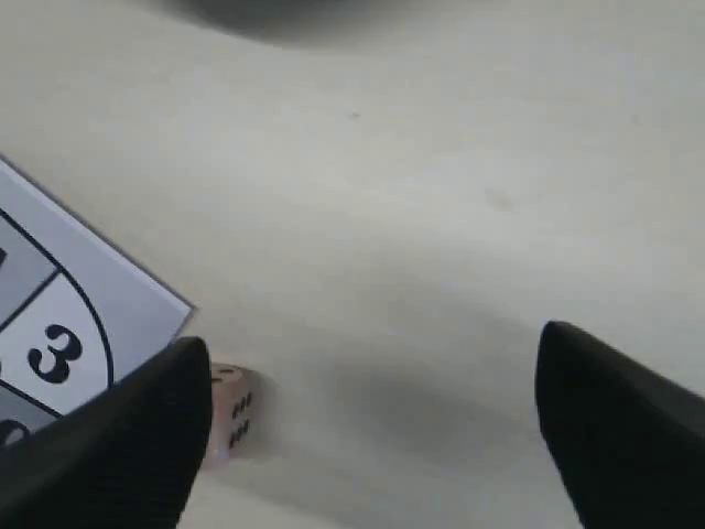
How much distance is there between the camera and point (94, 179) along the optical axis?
0.692ft

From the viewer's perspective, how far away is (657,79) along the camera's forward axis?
0.18 meters

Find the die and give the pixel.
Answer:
[228,412]

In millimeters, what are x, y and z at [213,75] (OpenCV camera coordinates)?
(-52, -63, 205)

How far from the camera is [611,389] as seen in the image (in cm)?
8.6

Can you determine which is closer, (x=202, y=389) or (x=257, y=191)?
(x=202, y=389)

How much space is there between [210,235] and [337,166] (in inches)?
2.13

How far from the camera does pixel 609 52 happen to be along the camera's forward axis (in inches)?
7.27

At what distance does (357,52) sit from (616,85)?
0.09 meters

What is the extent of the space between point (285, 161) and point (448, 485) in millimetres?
129

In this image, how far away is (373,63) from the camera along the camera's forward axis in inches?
7.75

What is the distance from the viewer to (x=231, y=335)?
20.1cm

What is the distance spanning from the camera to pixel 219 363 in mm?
110

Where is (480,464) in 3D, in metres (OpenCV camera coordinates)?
(0.045, 0.076, 0.189)

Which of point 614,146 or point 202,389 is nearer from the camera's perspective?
point 202,389

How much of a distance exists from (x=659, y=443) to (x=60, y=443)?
79mm

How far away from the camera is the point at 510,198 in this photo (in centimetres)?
18.8

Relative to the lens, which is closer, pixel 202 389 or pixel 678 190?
pixel 202 389
